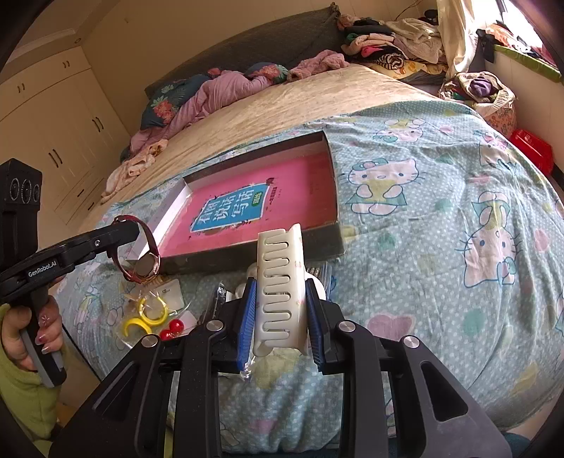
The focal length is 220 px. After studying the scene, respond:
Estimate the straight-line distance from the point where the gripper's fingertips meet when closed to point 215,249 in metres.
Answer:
0.096

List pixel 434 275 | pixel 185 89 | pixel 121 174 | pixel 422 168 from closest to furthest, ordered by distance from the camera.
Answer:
1. pixel 434 275
2. pixel 422 168
3. pixel 121 174
4. pixel 185 89

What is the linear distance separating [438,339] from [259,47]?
2.172 metres

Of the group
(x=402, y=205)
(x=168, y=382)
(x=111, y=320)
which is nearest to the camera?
(x=168, y=382)

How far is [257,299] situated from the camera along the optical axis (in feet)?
0.354

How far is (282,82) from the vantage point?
50.40 inches

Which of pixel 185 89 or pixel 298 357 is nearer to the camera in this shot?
pixel 298 357

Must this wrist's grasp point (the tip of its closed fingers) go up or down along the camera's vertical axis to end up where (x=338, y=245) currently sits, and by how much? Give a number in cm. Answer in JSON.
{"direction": "up", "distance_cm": 2.5}

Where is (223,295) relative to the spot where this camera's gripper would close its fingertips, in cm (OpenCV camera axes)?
(-5.3, 2.2, 5.8)

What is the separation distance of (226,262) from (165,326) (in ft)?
0.372

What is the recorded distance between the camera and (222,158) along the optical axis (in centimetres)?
49.7

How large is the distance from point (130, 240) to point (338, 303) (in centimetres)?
18.1

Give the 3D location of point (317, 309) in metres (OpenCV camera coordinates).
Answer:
(0.017, 0.035, 0.091)

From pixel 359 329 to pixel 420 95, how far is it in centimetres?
66.7

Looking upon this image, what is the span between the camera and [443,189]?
0.639 ft

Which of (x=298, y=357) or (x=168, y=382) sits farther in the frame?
(x=298, y=357)

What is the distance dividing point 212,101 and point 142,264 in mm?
1483

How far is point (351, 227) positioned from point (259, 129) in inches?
19.09

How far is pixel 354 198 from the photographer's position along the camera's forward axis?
0.772 feet

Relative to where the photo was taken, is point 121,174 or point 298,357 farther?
point 121,174

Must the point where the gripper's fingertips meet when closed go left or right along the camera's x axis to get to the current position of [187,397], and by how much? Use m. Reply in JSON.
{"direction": "left", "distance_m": 0.027}

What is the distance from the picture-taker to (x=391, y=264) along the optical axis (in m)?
0.165

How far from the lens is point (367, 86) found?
612 mm

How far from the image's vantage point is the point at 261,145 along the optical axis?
1.508 feet

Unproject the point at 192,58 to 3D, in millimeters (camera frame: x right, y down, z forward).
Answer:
(-877, -1742, 1522)

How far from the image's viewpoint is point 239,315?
3.36 inches

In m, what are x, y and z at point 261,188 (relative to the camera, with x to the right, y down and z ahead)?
(-0.028, -0.065, 0.320)
